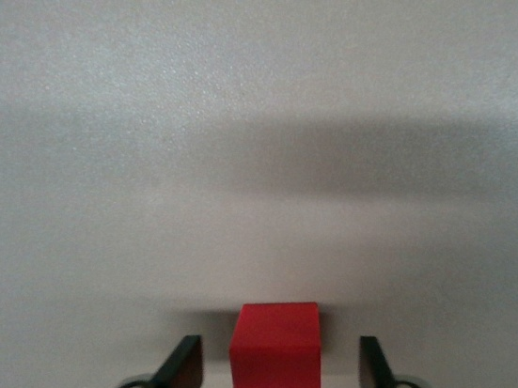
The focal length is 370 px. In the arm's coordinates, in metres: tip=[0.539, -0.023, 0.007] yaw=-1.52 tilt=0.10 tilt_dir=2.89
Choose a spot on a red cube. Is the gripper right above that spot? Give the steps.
Red cube: pixel (278, 371)
Where the gripper would land: (280, 367)
Offset right in the image ~ 0.003 m
Offset up in the image ~ 0.014 m
Image right, in the arm's axes = (cos(yaw), sin(yaw)) = (cos(-1.52), sin(-1.52)) = (0.051, -0.999)
Image up, in the arm's axes = (-sin(yaw), cos(yaw)) = (0.999, 0.051)
Move = offset right * image right + offset up * image up = 0.003 * (0.051, -0.999) + 0.014 * (0.999, 0.051) = (0.014, -0.002) m
New position = tip + move = (0.539, -0.023) + (0.014, -0.002) = (0.553, -0.025) m
Distance to move = sqrt(0.014**2 + (-0.002)**2) = 0.014 m
Lined up (within 0.02 m)? 0.014 < 0.02, so yes
